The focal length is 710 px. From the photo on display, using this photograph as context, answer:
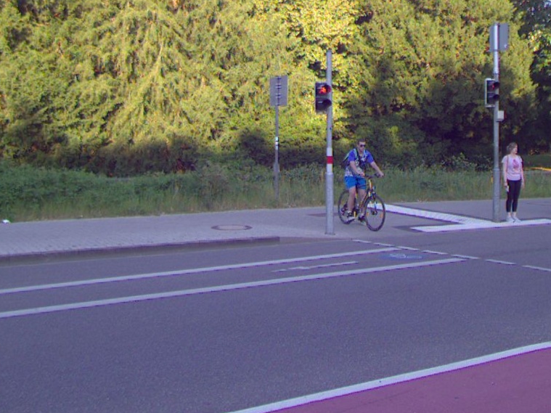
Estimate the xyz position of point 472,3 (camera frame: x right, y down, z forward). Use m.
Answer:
(10.75, -10.58, 37.85)

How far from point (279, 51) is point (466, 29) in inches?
396

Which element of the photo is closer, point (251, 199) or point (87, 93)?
point (251, 199)

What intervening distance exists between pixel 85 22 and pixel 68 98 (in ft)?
12.0

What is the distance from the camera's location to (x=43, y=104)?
1318 inches

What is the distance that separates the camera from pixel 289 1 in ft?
127

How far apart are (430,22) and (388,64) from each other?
3112 millimetres

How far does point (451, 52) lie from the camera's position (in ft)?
121

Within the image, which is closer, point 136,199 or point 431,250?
point 431,250

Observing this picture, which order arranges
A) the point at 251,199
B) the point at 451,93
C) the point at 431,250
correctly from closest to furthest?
the point at 431,250
the point at 251,199
the point at 451,93

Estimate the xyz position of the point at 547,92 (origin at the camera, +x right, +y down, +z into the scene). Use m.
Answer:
(19.14, -7.65, 49.16)

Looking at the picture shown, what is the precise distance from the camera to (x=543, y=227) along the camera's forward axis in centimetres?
1373

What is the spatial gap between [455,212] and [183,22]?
21.8m

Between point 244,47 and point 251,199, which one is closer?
point 251,199

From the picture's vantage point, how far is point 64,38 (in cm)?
3503

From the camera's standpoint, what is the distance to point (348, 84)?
39.1m

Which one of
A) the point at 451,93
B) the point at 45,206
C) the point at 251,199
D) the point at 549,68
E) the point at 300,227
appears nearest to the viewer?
the point at 300,227

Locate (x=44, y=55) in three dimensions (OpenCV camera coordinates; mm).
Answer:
(-10979, -6899, 33848)

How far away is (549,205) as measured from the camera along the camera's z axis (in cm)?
1782

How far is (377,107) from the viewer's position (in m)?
40.8

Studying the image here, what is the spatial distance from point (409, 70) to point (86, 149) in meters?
17.5

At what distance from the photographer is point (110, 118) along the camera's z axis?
36.1m

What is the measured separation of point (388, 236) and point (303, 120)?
2186 cm
